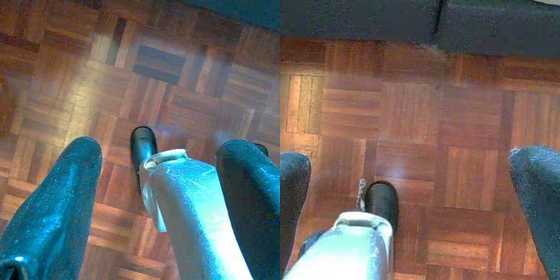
**Question:** What's the camera depth reading for the parquet floor @ (410, 107)?
[A] 0.667 m
[B] 1.096 m
[C] 0.247 m
[D] 0.406 m
**Answer:** A

**Question:** Tell me how far it is between the surface at (327, 66) and the surface at (493, 63).
[A] 0.366 m
[B] 0.237 m
**Answer:** A

**Question:** Could you check if the surface at (358, 99) is closer to the camera than 0.9 m?
[A] No
[B] Yes
**Answer:** B

**Question:** the depth at the surface at (407, 252)?
[A] 0.668 m
[B] 1.293 m
**Answer:** A

**Question:** Is the gap between the camera and the surface at (330, 187) smaller than 1 m?
[A] No
[B] Yes
**Answer:** B

